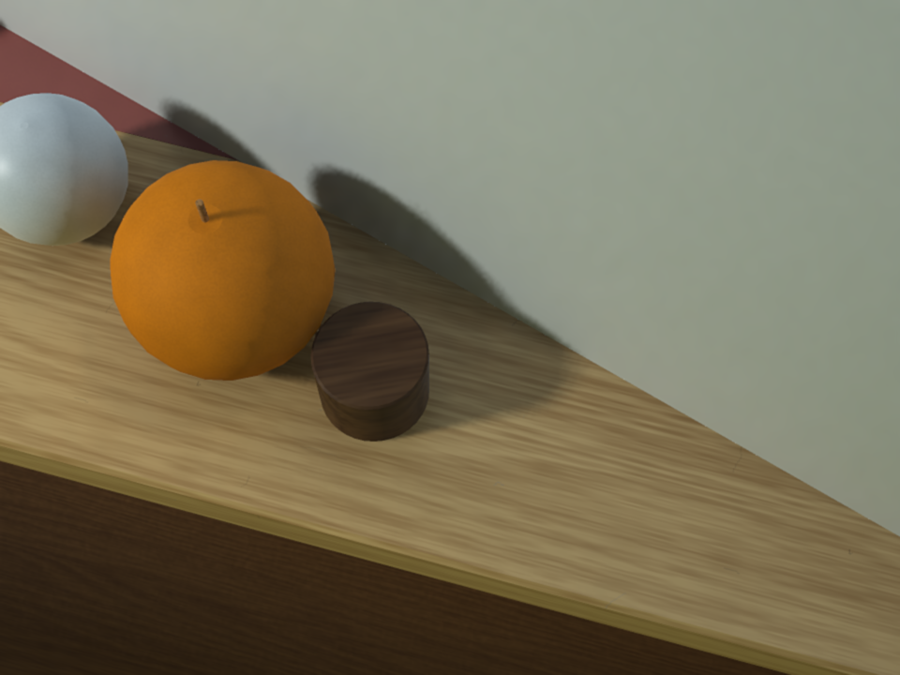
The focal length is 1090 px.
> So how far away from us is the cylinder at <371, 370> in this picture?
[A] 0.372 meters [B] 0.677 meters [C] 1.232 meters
[A] 0.372 meters
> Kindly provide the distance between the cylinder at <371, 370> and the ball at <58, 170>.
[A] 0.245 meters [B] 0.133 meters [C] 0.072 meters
[B] 0.133 meters
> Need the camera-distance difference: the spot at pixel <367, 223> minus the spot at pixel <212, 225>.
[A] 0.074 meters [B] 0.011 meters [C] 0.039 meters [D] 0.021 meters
[A] 0.074 meters
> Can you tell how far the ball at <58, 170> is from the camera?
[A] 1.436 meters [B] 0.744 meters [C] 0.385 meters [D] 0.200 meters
[C] 0.385 meters
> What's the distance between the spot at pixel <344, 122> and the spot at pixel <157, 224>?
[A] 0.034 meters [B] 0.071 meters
[B] 0.071 meters
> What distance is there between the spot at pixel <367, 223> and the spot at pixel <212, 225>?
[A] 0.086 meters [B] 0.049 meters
[A] 0.086 meters
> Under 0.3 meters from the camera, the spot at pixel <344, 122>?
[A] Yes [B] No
[B] No
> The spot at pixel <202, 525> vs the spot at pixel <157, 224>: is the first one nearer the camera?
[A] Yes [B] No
[B] No
